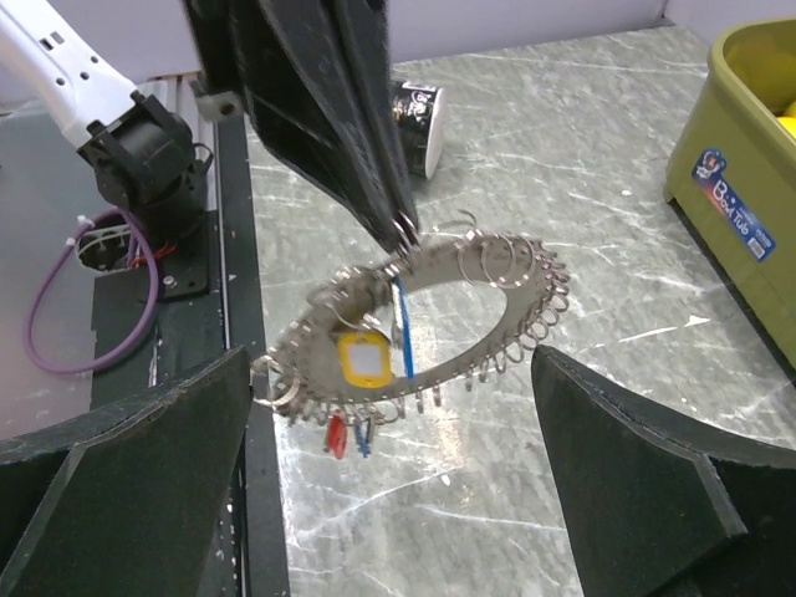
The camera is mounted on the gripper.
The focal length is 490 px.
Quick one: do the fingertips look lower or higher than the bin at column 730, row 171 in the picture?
Lower.
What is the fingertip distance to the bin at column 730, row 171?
44.6 cm.
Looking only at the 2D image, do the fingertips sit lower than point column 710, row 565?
No.
